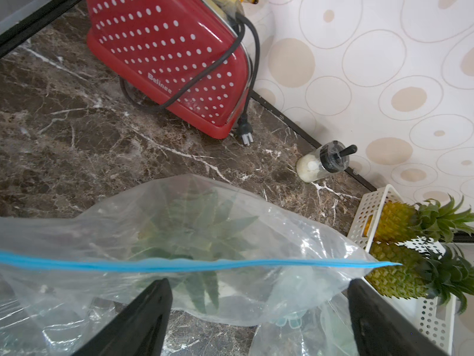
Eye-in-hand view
<question>fingertips to the pineapple near <432, 275>, forward component along the tool axis only? (Unit: cm)</question>
<answer>19.1 cm.</answer>
<question>how far left-right is the pineapple near <432, 275> relative to the hand
(Unit: cm)</question>
<answer>Right 32.8 cm.</answer>
